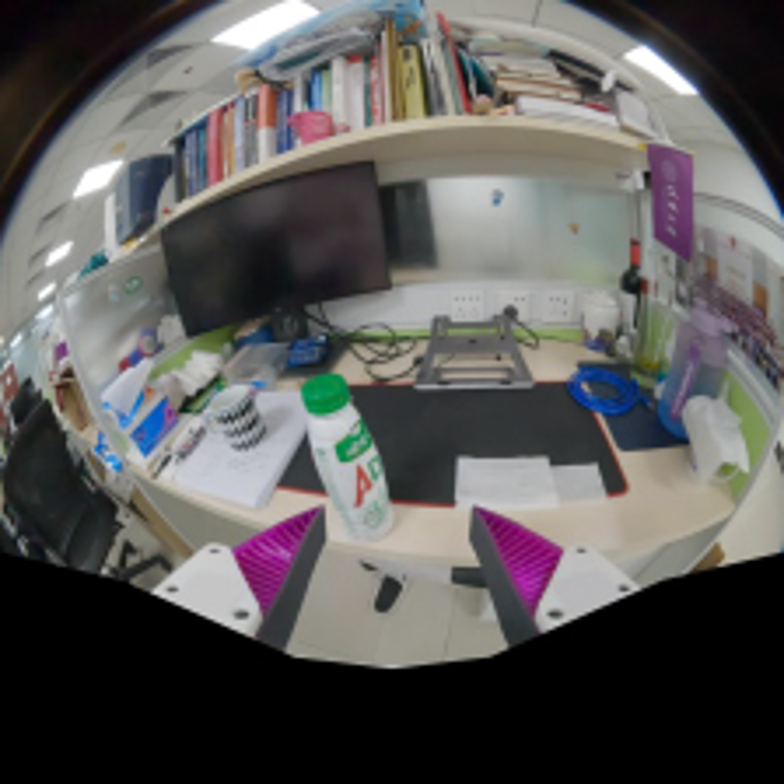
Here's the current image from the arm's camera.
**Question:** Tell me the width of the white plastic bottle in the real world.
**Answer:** 4.8 centimetres

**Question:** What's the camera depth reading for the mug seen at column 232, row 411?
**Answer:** 43.0 centimetres

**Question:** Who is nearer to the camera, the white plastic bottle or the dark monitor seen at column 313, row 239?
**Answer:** The white plastic bottle

